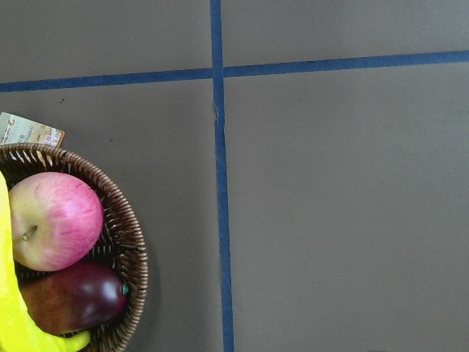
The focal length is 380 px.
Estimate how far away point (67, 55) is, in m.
0.383
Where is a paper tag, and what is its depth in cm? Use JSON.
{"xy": [27, 134], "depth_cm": 38.0}
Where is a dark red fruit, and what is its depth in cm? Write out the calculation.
Location: (74, 304)
Edge pixels: (66, 269), (90, 329)
Size in pixels = sqrt((90 - 66)**2 + (329 - 269)**2) = 65 px
True size ~ 5.5 cm
Depth = focal length * true size / size in pixels = 380 * 5.5 / 65 = 32.2 cm
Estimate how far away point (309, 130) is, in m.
0.357
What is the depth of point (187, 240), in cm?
37.1
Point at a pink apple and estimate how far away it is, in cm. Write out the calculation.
Location: (53, 220)
Edge pixels: (54, 172), (61, 269)
Size in pixels = sqrt((61 - 54)**2 + (269 - 172)**2) = 97 px
True size ~ 8.0 cm
Depth = focal length * true size / size in pixels = 380 * 8.0 / 97 = 31.3 cm
